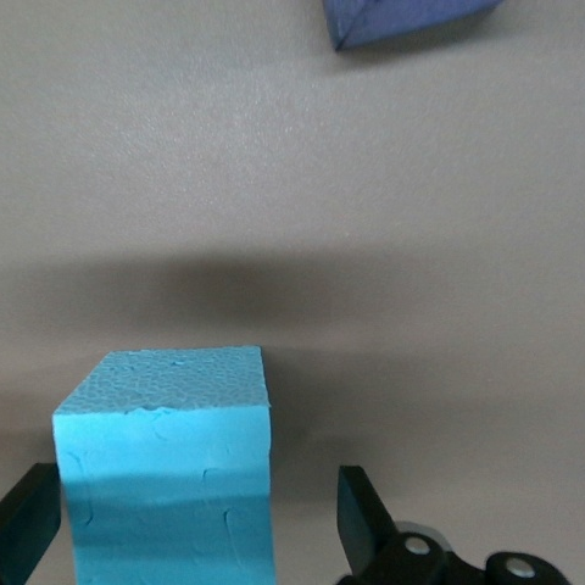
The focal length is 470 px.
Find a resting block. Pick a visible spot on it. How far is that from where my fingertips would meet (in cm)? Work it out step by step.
Where the fingertips would meet: pixel (200, 476), depth ≈ 16.4 cm
Resting block: pixel (162, 433), depth ≈ 12.7 cm
Ahead = object depth - fingertip depth = 12.7 - 16.4 = -3.7 cm
Right of the fingertips ≈ -0.8 cm
Down from the fingertips ≈ -2.6 cm
Distance = √(ahead² + right² + down²) = √((-3.7)² + (-0.8)² + (-2.6)²) = 4.6 cm
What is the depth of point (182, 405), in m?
0.130
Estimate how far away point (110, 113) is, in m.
0.165
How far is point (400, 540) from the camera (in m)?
0.107
